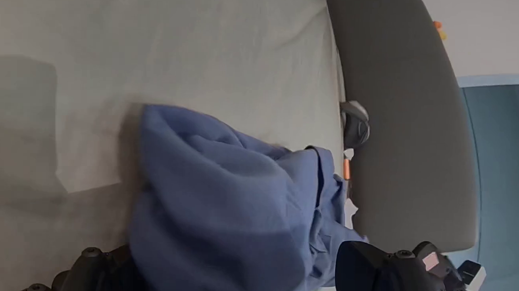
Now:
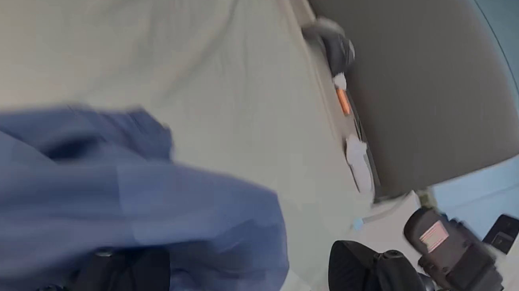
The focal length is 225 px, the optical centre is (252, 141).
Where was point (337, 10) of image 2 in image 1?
[366, 98]
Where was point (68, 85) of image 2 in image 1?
[264, 95]
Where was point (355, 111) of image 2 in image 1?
[351, 180]
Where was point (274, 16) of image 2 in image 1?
[330, 87]
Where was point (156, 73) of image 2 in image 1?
[294, 112]
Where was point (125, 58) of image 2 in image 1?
[285, 92]
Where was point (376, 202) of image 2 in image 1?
hidden
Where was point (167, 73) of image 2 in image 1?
[297, 114]
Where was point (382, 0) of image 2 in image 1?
[403, 101]
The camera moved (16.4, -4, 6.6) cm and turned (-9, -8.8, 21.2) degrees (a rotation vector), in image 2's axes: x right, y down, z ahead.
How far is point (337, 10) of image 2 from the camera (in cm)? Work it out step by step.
Same point in image 1: (366, 98)
Lens distortion: too large to triangulate
Estimated depth: about 61.5 cm
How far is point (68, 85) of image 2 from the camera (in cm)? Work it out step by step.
Same point in image 1: (264, 95)
Lens distortion: too large to triangulate
Estimated depth: about 13.5 cm
